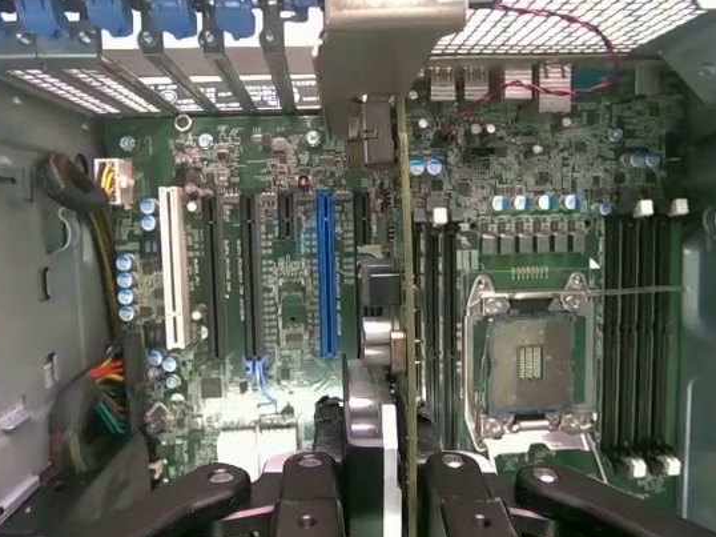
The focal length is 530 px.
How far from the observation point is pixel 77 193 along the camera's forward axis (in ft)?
0.72

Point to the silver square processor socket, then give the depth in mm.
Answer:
[529,359], 304 mm

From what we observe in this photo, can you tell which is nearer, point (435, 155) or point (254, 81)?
point (254, 81)

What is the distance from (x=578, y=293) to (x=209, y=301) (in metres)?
0.21

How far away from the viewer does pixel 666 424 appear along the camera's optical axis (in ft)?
1.03

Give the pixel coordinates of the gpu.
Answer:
(389, 293)

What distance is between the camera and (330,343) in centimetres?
29.0

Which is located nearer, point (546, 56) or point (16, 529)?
point (16, 529)

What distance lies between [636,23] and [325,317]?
194 mm

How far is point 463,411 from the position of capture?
11.95 inches

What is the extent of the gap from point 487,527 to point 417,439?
0.04m

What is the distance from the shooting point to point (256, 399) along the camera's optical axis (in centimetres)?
29.4

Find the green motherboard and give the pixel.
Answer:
(546, 173)

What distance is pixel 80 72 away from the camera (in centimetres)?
19.0

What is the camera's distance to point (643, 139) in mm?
299

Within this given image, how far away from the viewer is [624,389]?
0.31 meters

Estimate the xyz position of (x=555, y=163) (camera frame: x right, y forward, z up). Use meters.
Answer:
(0.111, 0.295, 0.059)

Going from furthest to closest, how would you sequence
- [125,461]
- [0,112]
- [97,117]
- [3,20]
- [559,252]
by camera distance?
[559,252], [97,117], [125,461], [0,112], [3,20]

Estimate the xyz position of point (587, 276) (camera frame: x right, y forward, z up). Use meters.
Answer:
(0.132, 0.303, -0.005)

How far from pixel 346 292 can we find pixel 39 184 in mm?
157
